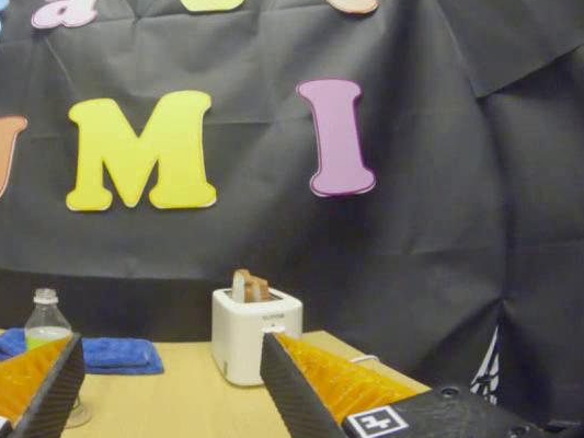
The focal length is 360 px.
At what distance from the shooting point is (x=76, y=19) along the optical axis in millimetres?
769

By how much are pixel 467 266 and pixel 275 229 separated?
51.8cm

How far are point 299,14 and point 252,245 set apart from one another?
0.763 m

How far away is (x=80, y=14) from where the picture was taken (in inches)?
30.54

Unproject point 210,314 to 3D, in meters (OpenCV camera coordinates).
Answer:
(-0.172, 0.250, 0.759)

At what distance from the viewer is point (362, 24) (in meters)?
0.882

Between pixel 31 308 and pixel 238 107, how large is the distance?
2.509 ft

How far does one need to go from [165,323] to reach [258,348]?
0.308m

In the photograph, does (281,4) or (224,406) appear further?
(281,4)

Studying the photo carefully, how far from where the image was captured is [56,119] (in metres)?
0.710

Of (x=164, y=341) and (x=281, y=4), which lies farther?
(x=281, y=4)

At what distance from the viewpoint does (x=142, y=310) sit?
717 millimetres

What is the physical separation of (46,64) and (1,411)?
1.066 meters

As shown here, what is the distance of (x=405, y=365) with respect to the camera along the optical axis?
2.671 feet

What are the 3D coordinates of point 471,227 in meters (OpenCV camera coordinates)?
(0.475, 0.035, 0.826)

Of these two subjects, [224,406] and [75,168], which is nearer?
[224,406]

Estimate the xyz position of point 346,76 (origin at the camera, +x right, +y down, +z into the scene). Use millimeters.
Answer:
(165, -403, 836)

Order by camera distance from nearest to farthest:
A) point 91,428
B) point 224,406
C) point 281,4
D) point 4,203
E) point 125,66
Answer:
point 91,428
point 224,406
point 4,203
point 125,66
point 281,4

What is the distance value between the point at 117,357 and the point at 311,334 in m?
0.449

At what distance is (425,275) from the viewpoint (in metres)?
0.818

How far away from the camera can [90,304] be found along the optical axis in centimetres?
68.6

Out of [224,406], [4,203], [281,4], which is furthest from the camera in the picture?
[281,4]

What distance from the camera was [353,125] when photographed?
811 mm
